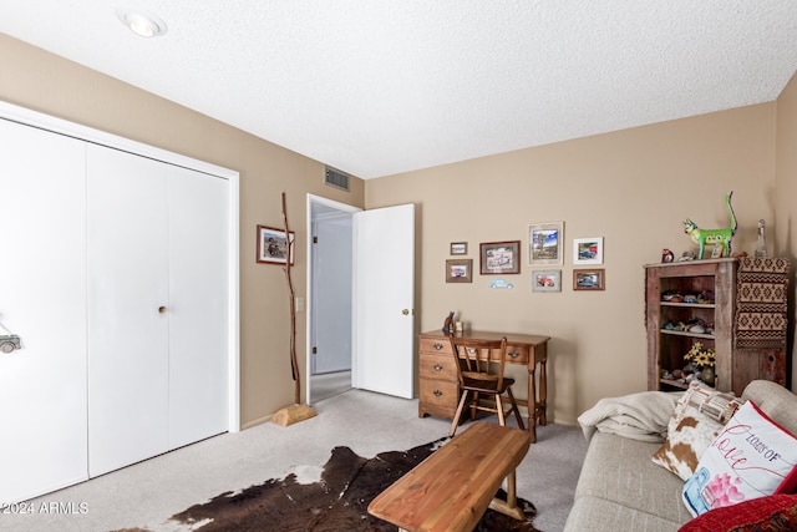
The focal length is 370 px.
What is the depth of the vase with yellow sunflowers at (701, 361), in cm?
250.9
